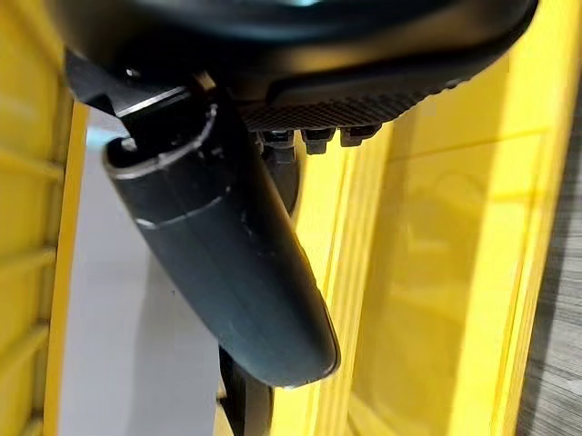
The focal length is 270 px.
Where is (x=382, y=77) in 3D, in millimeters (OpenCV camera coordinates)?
(22, -35, 64)

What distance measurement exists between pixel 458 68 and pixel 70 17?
0.08 m

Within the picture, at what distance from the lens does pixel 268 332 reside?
0.309 ft

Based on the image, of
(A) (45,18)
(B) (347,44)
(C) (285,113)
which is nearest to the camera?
(B) (347,44)

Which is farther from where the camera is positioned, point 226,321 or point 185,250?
point 226,321

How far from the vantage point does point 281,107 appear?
0.244 ft

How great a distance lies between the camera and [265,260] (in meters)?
0.08

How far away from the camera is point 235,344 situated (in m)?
0.10

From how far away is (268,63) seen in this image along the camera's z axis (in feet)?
0.20

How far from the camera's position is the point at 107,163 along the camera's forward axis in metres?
0.06

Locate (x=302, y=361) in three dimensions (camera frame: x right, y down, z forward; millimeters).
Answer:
(4, 48, 98)

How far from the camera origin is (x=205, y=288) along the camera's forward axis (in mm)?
78

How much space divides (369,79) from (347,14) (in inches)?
0.65

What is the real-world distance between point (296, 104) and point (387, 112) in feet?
0.09

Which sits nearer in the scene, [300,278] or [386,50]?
[386,50]

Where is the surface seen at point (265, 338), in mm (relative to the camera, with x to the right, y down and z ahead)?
(-8, 39, 95)

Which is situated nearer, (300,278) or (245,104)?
(245,104)

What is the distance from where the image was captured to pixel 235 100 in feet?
0.22

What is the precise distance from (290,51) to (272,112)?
2.1 cm

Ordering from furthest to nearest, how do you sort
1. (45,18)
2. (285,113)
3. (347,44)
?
(45,18) → (285,113) → (347,44)

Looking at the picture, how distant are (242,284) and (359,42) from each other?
6.6 cm

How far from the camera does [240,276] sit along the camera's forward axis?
0.08 meters

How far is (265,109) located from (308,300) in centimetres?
6.6
